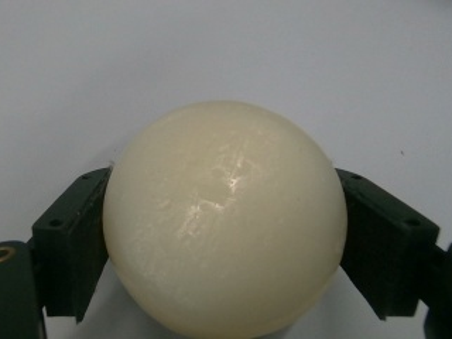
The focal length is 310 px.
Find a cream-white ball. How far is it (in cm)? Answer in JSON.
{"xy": [225, 215], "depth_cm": 6.8}
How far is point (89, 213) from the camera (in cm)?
7.5
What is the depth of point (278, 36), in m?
0.15
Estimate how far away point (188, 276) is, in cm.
6.5
